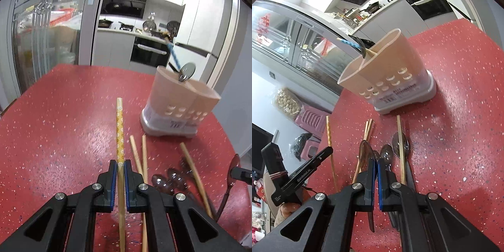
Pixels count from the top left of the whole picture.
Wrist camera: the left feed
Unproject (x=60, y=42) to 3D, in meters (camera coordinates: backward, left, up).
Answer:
(-0.526, 0.392, 0.526)

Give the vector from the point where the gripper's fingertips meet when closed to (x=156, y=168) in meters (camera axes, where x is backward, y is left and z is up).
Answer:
(-0.079, -0.063, -0.037)

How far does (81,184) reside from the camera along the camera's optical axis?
0.161 metres

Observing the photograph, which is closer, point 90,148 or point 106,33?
point 90,148

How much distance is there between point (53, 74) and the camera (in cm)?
41.7

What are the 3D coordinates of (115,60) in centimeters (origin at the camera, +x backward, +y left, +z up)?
(-181.0, 16.2, 110.0)

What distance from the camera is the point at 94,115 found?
0.277 meters

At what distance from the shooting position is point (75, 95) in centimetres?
32.2

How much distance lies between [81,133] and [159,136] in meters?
0.170

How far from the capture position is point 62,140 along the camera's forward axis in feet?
0.686

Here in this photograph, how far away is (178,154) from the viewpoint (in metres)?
0.241

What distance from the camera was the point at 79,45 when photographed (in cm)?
47.6

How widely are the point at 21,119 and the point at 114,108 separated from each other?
249 millimetres

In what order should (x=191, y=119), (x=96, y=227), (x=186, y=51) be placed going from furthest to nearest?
1. (x=186, y=51)
2. (x=191, y=119)
3. (x=96, y=227)

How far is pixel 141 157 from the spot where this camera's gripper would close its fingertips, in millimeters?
100

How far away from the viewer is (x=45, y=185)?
0.142m

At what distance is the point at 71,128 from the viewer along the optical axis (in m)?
0.235

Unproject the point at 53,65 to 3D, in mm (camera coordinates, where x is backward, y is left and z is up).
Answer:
(-615, 466, 407)

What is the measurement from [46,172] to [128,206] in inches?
6.51

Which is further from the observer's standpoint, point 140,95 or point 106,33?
point 106,33

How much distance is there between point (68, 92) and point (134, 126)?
8.99 inches

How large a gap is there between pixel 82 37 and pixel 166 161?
62.9cm

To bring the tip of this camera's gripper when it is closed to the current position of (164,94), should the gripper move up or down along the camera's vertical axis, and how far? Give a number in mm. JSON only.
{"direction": "up", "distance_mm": 99}

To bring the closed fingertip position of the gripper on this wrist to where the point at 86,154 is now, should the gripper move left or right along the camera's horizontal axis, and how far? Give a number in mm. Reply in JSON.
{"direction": "left", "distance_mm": 62}

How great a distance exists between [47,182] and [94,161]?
90 mm

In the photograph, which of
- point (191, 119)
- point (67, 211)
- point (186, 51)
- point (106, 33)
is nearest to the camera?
point (67, 211)

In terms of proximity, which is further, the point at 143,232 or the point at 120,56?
the point at 120,56
